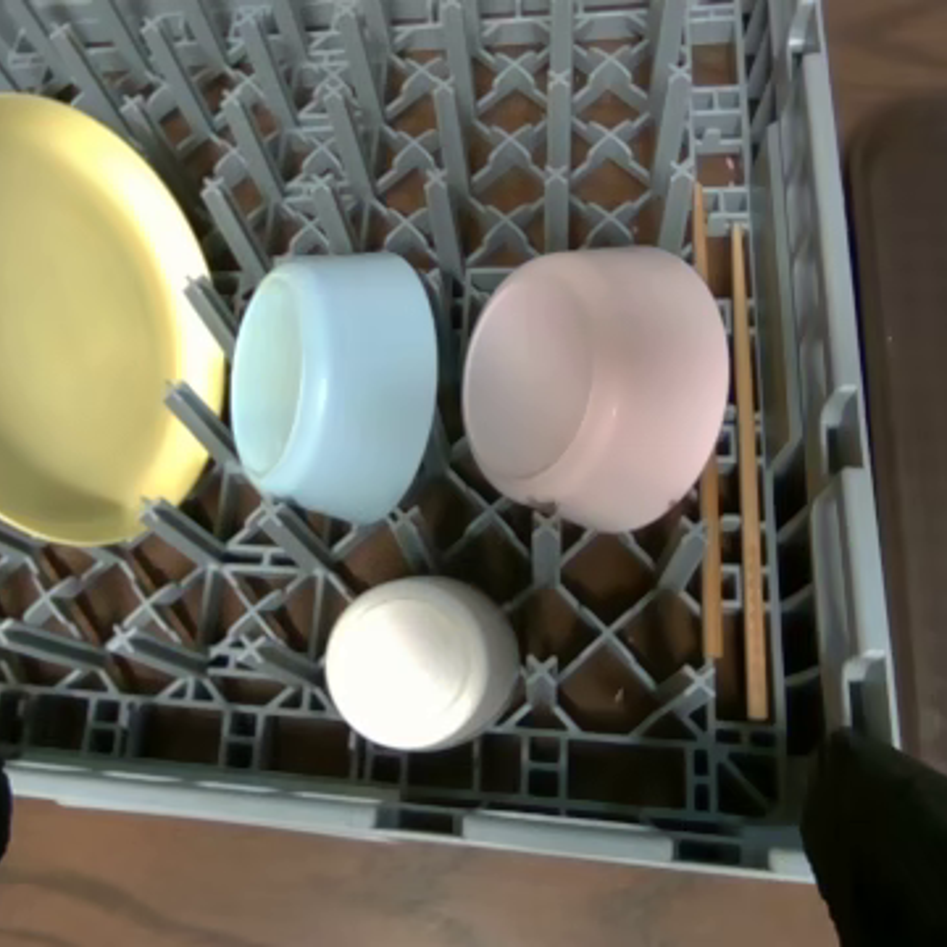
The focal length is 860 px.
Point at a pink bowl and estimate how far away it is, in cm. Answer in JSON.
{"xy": [601, 382], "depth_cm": 29.6}
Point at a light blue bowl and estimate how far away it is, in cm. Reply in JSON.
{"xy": [332, 382], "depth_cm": 31.6}
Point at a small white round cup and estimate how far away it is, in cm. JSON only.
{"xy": [422, 666], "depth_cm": 29.1}
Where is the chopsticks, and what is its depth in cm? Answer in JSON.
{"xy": [751, 501], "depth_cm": 37.1}
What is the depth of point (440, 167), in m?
0.474
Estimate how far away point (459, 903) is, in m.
0.359
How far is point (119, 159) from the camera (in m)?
0.383
